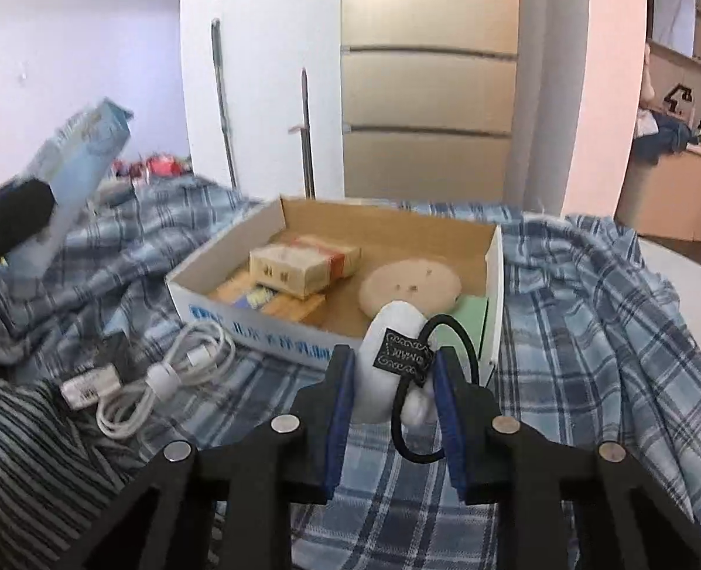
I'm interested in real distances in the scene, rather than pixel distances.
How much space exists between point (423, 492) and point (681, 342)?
0.695 feet

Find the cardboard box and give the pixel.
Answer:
[332, 341]

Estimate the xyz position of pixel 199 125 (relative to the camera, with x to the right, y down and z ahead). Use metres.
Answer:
(-0.798, -0.800, 1.607)

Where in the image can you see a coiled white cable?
[168,376]

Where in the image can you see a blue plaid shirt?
(584,335)

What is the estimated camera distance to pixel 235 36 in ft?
4.34

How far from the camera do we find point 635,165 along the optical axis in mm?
991

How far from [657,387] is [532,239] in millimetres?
215

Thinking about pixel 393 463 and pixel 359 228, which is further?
pixel 359 228

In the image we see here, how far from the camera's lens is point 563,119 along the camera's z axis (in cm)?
104.3

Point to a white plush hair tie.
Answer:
(394, 376)

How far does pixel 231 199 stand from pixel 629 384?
50.4 centimetres

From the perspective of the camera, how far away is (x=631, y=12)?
641 millimetres

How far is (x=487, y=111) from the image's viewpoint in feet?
3.02

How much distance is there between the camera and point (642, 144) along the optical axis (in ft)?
2.97

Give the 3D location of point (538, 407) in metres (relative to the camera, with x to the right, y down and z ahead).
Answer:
(0.119, 0.081, 0.200)

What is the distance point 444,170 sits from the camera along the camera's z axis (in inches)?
41.24

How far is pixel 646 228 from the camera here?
42.25 inches

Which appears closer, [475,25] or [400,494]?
[400,494]

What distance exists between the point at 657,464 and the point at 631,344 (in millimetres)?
109
